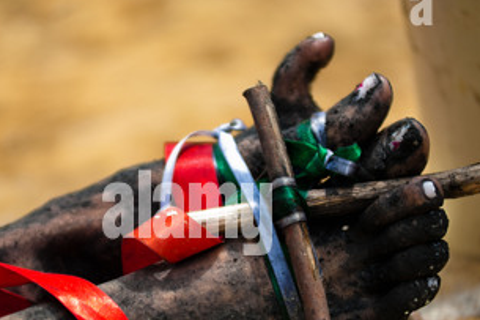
> what is distance of the wooden stick near (295,226) to the camera
Report lengths in mm. Leave out the unit.
480
> Determine whether the red ribbon near (175,219) is narrower than 50 mm. (Y/N)
Y.
> Estimate how far from the lens the green ribbon near (313,155) is. Report lengths in mm. Leave out the unit.
498
